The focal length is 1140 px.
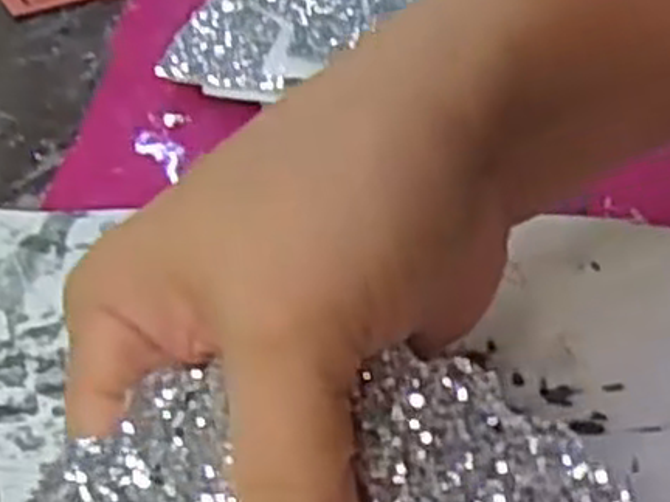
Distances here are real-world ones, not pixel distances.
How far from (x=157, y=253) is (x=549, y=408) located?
0.11 metres

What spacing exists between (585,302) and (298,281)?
119mm

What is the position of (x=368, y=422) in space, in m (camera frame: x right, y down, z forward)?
(0.006, 0.033, 0.221)

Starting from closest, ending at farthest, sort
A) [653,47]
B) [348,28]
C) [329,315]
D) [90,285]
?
1. [329,315]
2. [90,285]
3. [653,47]
4. [348,28]

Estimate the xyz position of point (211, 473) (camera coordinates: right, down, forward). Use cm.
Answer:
(-2.3, 4.2, 21.4)

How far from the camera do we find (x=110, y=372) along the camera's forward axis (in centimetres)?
21.4

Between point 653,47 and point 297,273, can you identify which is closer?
point 297,273

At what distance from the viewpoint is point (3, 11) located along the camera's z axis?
449 millimetres

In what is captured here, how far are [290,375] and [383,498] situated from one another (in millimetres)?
39

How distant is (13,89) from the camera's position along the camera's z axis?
16.13 inches

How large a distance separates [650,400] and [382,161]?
107mm

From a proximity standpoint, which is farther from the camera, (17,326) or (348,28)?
(348,28)

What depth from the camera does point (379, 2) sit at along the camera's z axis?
39.5 cm

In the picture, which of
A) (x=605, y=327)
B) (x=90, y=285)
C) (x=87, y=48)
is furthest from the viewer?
(x=87, y=48)

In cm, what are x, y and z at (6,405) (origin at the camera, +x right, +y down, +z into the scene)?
(-7.9, 3.7, 27.4)

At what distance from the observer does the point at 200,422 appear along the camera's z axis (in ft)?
0.71

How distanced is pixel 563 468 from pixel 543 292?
0.08 m

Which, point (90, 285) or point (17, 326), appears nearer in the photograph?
point (90, 285)

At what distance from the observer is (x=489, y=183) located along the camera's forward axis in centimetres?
23.0

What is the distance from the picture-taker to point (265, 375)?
193 mm

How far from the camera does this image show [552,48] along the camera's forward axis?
23.6cm

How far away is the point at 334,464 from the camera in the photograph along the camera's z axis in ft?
0.65

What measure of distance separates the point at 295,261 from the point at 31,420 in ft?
0.35
